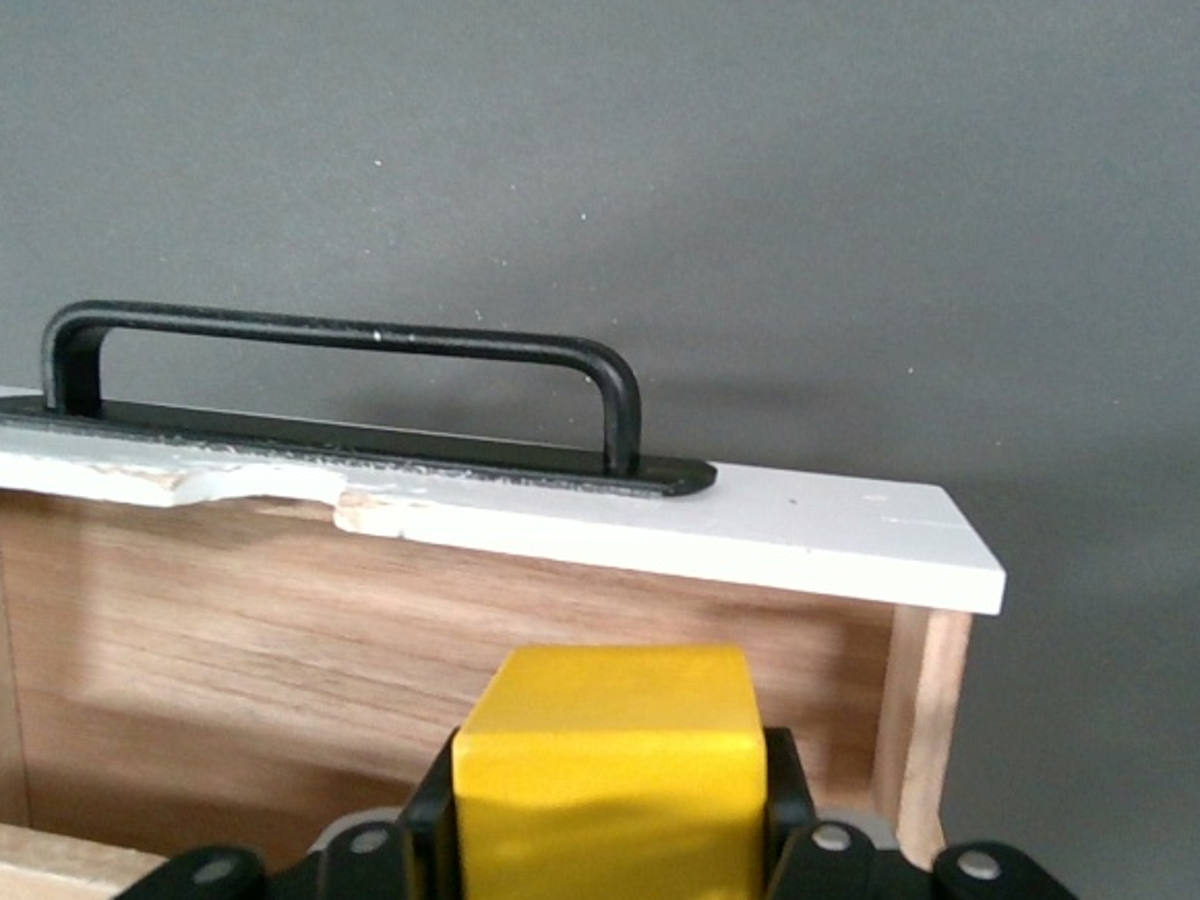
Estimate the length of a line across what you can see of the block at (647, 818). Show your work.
Physical size ≈ 4.8 cm
Edge pixels: (458, 818), (762, 818)
Apparent size = 762 - 458 = 304 px
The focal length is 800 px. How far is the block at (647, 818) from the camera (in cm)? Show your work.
Distance from the camera = focal length · physical size / apparent size = 800 · 4.8 / 304 = 12.6 cm
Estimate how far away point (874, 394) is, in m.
0.327
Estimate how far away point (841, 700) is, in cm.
23.1
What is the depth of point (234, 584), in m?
0.251
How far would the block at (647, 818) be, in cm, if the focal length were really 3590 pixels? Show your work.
Distance from the camera = focal length · physical size / apparent size = 3590 · 4.8 / 304 = 56.7 cm
